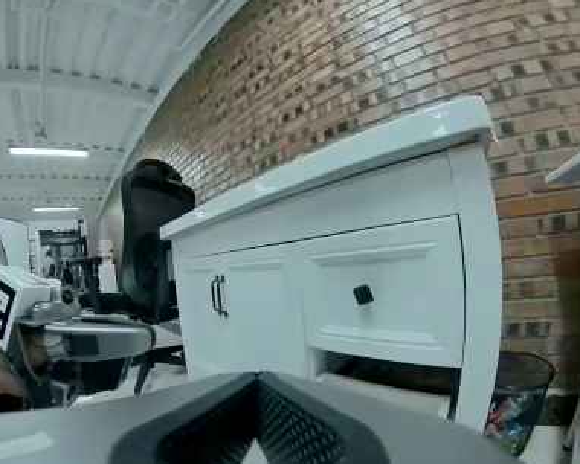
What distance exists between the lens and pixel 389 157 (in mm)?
332

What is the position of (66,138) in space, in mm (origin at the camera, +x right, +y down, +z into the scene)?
(-3617, -1726, 2693)

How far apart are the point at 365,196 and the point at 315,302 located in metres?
0.218

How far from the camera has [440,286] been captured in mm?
296

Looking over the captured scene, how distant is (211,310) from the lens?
69.2cm

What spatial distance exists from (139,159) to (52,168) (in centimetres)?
256.9

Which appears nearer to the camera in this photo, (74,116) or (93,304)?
(93,304)

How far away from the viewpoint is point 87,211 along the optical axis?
3.825m

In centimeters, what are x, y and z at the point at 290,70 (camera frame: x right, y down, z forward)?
(2.4, -80.7, 105.9)

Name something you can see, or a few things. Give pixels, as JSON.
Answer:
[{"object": "bin", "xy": [524, 400]}]

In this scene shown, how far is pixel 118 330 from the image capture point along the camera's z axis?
16.0 centimetres

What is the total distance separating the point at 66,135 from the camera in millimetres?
2626

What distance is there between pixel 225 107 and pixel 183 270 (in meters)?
1.146

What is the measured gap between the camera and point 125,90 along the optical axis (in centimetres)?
223.1

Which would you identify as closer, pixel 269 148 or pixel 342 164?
pixel 342 164

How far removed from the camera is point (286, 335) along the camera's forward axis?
0.486m

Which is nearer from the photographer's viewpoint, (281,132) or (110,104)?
(281,132)

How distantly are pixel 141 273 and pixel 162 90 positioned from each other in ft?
7.735
